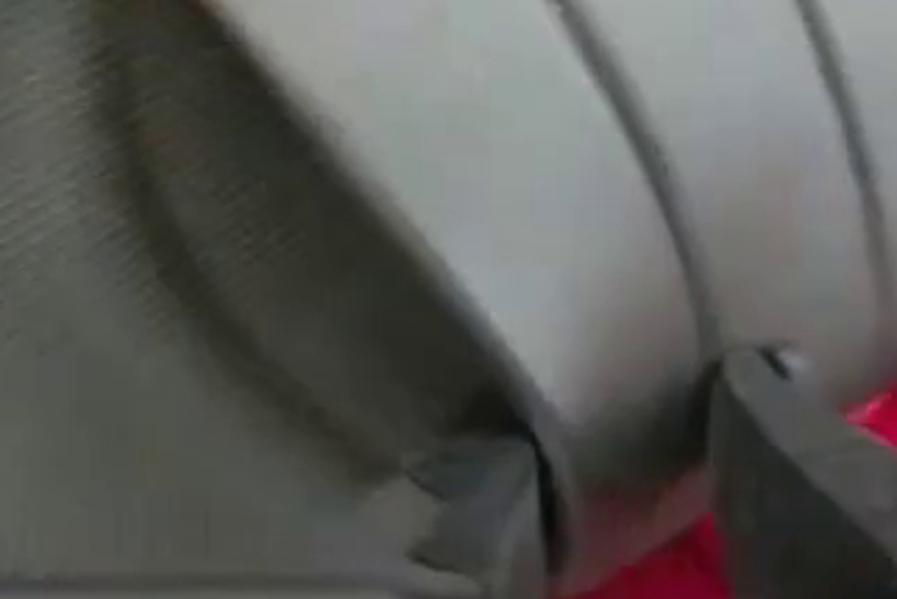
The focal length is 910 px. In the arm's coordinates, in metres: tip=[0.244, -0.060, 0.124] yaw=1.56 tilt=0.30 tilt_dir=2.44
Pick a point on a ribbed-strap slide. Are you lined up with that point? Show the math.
Ribbed-strap slide: pixel (564, 123)
Going straight down, the gripper lands at: (626, 396)
Gap right in the image ≈ -0.009 m
Gap up in the image ≈ 0.033 m
Image right, in the arm's axes = (cos(yaw), sin(yaw)) = (cos(1.56), sin(1.56)) = (0.011, 1.000)
Image up, in the arm's axes = (-sin(yaw), cos(yaw)) = (-1.000, 0.011)
Move = gap right * image right + gap up * image up = -0.009 * (0.011, 1.000) + 0.033 * (-1.000, 0.011) = (-0.033, -0.009) m
Target = tip + move = (0.244, -0.060) + (-0.033, -0.009) = (0.211, -0.069) m
Distance to move = sqrt((-0.033)^2 + (-0.009)^2) = 0.034 m
Lined up (within 0.02 m)? 0.034 >= 0.02, so no
